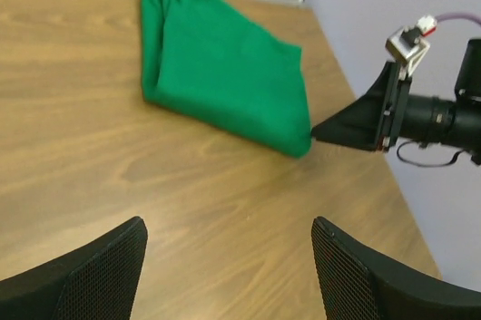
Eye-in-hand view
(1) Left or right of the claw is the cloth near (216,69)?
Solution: left
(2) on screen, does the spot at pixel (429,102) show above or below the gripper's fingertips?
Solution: Above.
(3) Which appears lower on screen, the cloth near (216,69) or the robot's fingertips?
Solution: The robot's fingertips.
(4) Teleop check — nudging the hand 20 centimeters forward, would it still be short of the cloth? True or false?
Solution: True.
